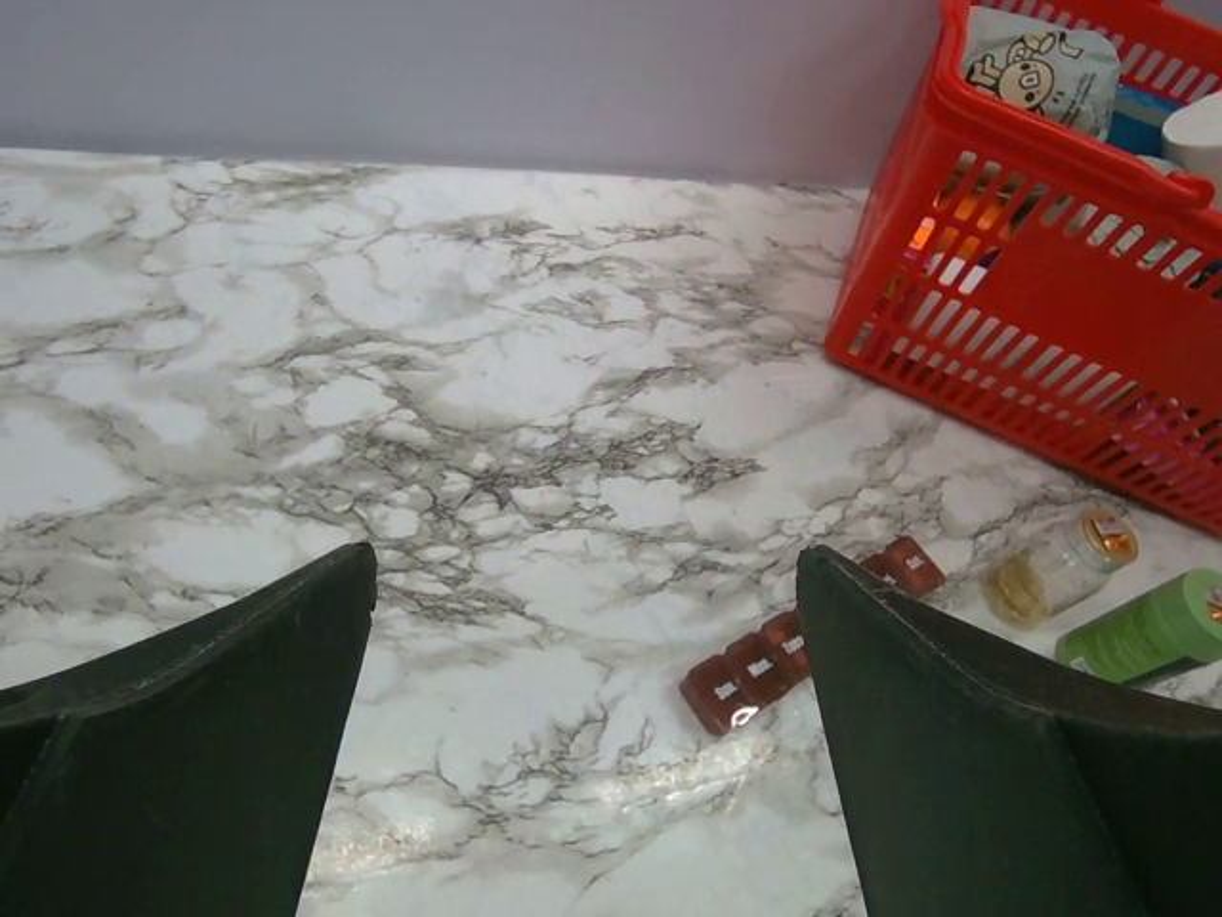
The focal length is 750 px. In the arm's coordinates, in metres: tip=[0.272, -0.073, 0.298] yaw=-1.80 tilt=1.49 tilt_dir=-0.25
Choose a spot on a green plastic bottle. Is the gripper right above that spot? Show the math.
Green plastic bottle: at (1159, 635)
Going straight down, the gripper lands at: (478, 823)
Error right in the picture ≈ 0.384 m
Error up in the picture ≈ 0.100 m
Picture right, in the arm's axes = (cos(yaw), sin(yaw)) = (cos(-1.80), sin(-1.80)) = (-0.227, -0.974)
Picture up, in the arm's axes = (-sin(yaw), cos(yaw)) = (0.974, -0.227)
Move = error right × picture right + error up × picture up = 0.384 × (-0.227, -0.974) + 0.100 × (0.974, -0.227) = (0.010, -0.397) m
Target = tip + move = (0.272, -0.073) + (0.010, -0.397) = (0.282, -0.470) m
Distance to move = √(0.010² + (-0.397)²) = 0.397 m
Lined up (within 0.02 m)? 0.397 ≥ 0.02, so no
